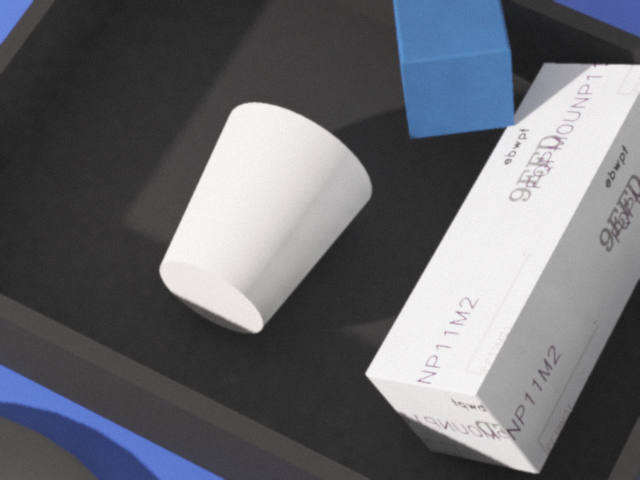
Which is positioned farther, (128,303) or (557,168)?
(128,303)

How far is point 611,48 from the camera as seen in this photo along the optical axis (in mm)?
972

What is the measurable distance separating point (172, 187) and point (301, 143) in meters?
0.115

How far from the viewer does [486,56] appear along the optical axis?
0.922m

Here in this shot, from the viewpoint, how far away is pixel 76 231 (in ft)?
3.289

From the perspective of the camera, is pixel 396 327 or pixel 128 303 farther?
pixel 128 303

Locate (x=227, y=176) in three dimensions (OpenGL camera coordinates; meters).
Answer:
(-0.047, 0.033, -0.928)

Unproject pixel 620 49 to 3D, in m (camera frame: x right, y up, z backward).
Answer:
(0.161, 0.102, -0.969)

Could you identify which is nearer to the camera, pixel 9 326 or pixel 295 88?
pixel 9 326

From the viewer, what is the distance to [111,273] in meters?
0.990

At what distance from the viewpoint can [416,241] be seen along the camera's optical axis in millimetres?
995

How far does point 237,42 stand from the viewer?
1.060 m

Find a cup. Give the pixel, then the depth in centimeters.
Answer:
[262,216], 91.6 centimeters

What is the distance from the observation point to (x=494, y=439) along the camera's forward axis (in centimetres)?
88.1

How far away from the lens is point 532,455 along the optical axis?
0.885m

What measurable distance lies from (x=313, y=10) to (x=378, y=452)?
280mm

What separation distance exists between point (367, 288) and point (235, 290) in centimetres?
10.0

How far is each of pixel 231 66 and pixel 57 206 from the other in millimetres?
132
